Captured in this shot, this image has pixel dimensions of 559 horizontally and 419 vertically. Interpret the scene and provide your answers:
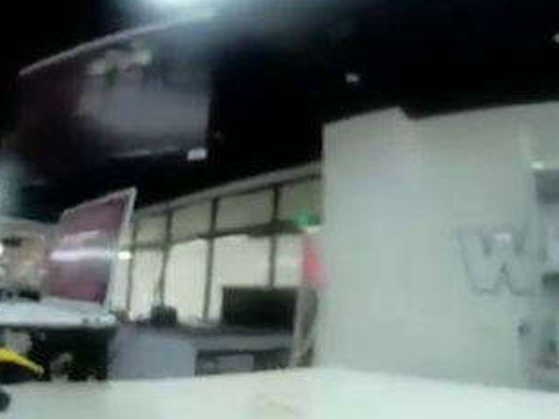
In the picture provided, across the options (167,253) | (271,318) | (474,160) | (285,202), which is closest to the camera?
(474,160)

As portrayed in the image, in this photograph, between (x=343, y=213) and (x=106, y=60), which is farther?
(x=343, y=213)

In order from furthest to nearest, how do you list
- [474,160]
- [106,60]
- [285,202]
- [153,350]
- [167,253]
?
[167,253]
[285,202]
[474,160]
[153,350]
[106,60]

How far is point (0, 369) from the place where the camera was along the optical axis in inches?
9.17

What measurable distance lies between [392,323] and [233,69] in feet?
7.764

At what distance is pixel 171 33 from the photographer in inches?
29.52

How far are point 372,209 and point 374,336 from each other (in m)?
1.010

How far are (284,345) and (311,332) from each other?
0.266 metres

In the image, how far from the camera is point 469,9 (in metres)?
2.114

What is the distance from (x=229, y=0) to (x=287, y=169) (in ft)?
6.758

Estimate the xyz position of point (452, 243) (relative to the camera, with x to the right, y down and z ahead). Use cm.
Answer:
(131.8, 20.1, 271.2)

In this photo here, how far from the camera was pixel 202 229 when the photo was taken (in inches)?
187.68

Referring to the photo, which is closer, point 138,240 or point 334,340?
point 334,340

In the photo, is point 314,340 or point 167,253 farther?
point 167,253

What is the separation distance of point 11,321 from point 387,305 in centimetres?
272.9

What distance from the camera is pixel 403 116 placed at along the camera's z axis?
3.158m

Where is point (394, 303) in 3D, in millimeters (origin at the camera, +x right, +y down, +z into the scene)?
(900, 684, 2808)

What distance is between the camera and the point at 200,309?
14.663 feet

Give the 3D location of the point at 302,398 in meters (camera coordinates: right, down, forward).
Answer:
(0.055, 0.378, 0.714)

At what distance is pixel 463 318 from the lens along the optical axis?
249.8 cm

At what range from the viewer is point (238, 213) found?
14.930 ft

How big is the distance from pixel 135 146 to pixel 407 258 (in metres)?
2.545

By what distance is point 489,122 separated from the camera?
274.7 centimetres
